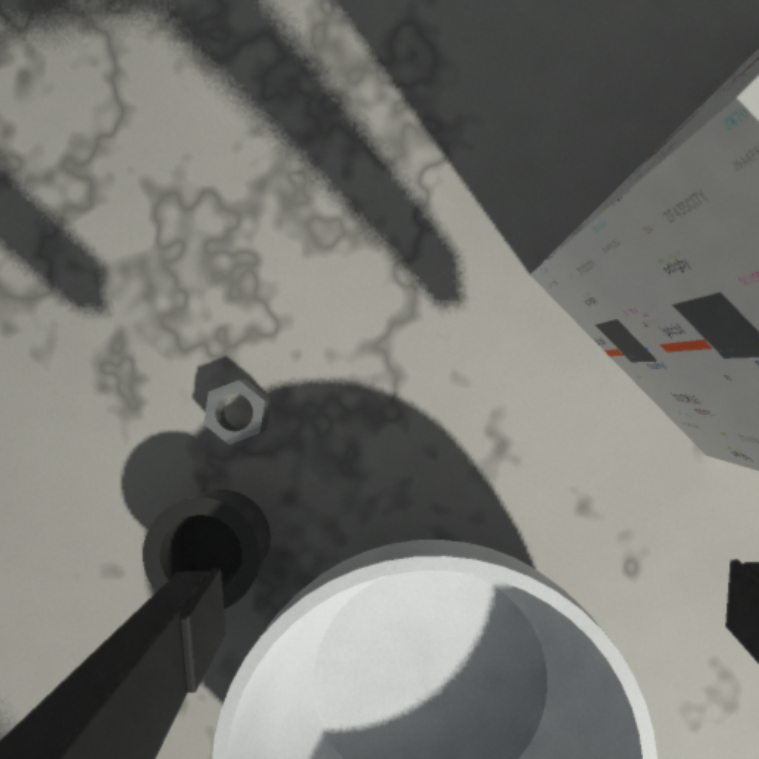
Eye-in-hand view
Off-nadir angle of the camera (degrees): 3
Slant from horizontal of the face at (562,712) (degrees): 57
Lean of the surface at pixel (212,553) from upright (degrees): 90
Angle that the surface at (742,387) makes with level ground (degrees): 90
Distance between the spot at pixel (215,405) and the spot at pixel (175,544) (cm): 4
